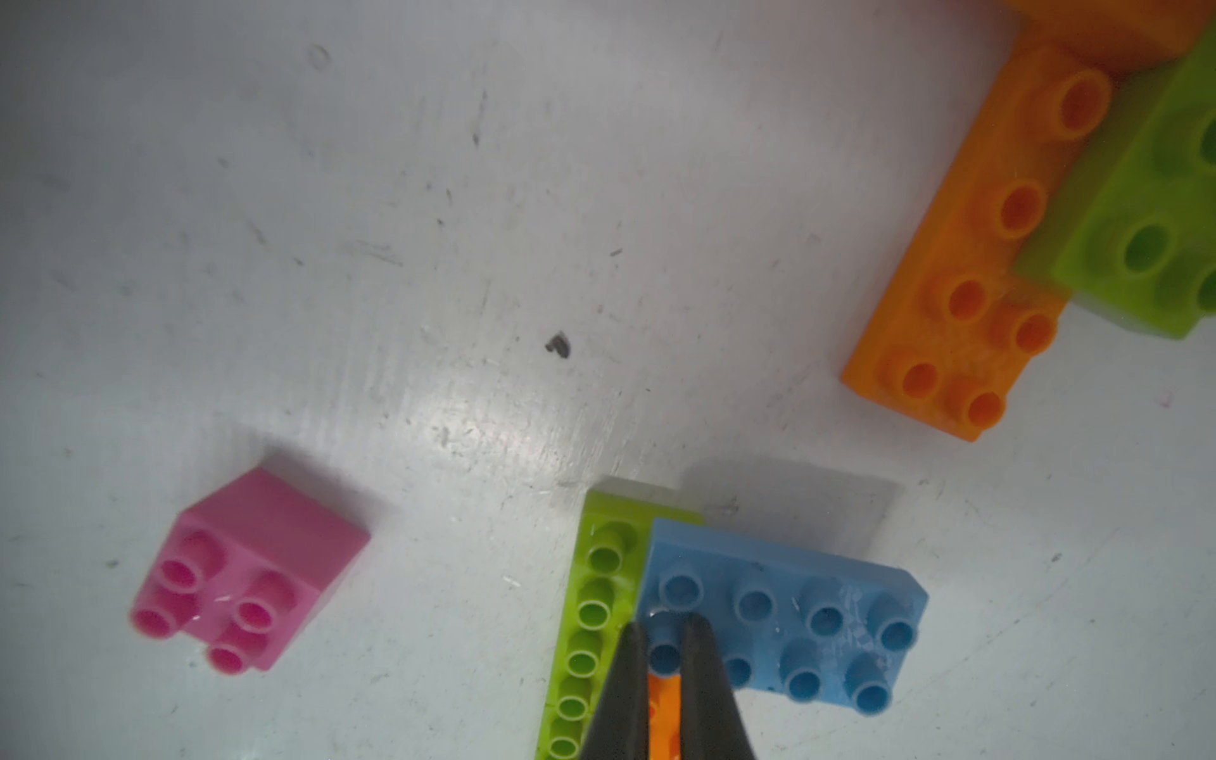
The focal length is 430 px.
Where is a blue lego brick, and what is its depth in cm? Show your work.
Pixel: (812, 619)
Edge pixels: (641, 593), (910, 647)
Apparent span = sqrt((910 - 641)**2 + (647 - 593)**2) = 274 px
Real span ~ 5.9 cm
Depth = focal length * real span / apparent span = 430 * 5.9 / 274 = 9.3 cm
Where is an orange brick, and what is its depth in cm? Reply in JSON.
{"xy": [1125, 35], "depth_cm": 7.1}
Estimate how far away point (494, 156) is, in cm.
8.4
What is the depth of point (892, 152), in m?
0.09
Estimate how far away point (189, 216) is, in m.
0.09
